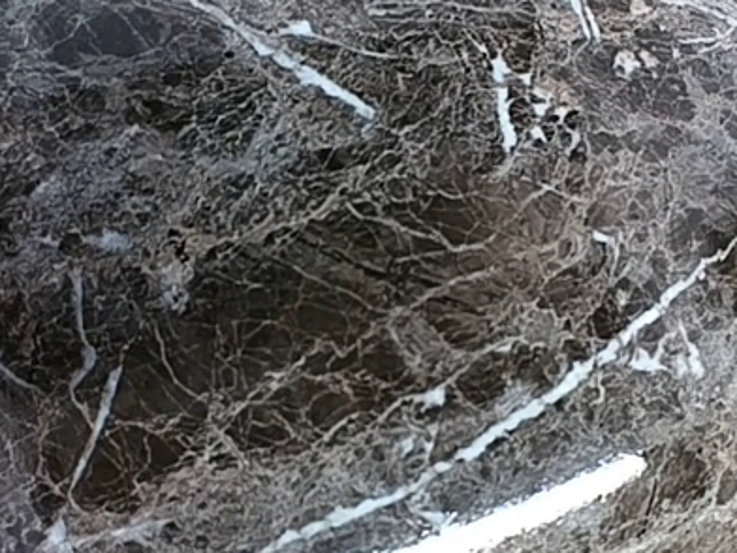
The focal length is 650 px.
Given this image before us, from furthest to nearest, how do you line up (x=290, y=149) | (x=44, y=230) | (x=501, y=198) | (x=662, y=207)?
(x=662, y=207), (x=501, y=198), (x=290, y=149), (x=44, y=230)

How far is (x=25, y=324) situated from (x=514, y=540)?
190 millimetres

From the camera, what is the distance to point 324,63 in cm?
22.2

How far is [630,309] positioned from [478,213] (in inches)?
3.07

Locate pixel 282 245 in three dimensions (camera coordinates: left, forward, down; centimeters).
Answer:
(2.8, 21.3, -1.0)

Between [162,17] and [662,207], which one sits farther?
[662,207]

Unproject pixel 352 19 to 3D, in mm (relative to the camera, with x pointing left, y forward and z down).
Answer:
(6, 226, -95)

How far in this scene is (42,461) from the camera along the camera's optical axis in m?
0.185

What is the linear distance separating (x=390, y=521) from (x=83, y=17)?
0.207 meters

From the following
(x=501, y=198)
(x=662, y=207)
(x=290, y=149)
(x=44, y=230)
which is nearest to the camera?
(x=44, y=230)

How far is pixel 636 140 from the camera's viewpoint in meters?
0.258

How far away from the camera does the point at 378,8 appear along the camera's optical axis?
0.230m

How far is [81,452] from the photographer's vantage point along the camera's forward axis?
18.9 cm

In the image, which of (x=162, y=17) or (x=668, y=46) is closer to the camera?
(x=162, y=17)

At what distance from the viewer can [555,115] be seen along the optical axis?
0.247 meters

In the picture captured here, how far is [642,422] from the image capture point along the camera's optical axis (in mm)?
247

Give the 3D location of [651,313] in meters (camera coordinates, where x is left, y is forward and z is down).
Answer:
(-0.118, 0.253, 0.015)

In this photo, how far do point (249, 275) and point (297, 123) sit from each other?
0.055 meters

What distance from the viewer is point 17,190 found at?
7.45 inches

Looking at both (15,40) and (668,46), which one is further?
(668,46)

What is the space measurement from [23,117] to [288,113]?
9.2cm

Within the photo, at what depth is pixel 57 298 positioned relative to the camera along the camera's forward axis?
7.51 inches

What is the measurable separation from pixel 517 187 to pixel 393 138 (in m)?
0.051
